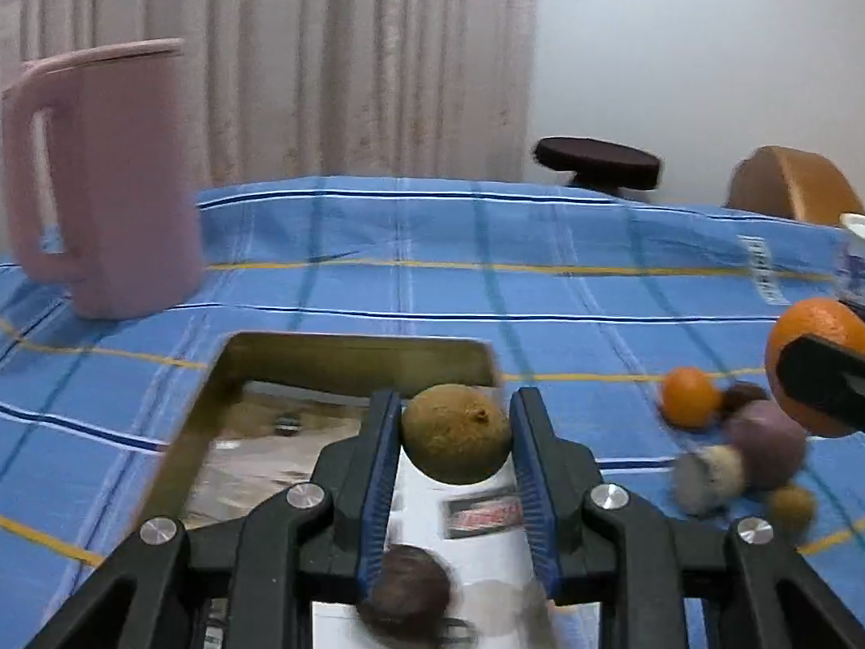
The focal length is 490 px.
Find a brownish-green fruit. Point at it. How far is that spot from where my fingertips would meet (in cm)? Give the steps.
Where the fingertips would meet: pixel (449, 403), depth ≈ 13.1 cm
Brownish-green fruit: pixel (456, 437), depth ≈ 10.9 cm
Forward = object depth - fingertip depth = 10.9 - 13.1 = -2.2 cm
Right of the fingertips ≈ 0.2 cm
Down from the fingertips ≈ 0.2 cm
Straight-line distance = sqrt(forward^2 + right^2 + down^2) = sqrt((-2.2)^2 + 0.2^2 + 0.2^2) = 2.2 cm
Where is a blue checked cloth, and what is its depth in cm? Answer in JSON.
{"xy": [55, 415], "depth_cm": 21.8}
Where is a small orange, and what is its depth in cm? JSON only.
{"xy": [688, 397], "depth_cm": 26.3}
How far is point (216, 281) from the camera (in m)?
0.40
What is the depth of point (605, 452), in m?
0.25
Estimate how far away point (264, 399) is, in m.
0.26
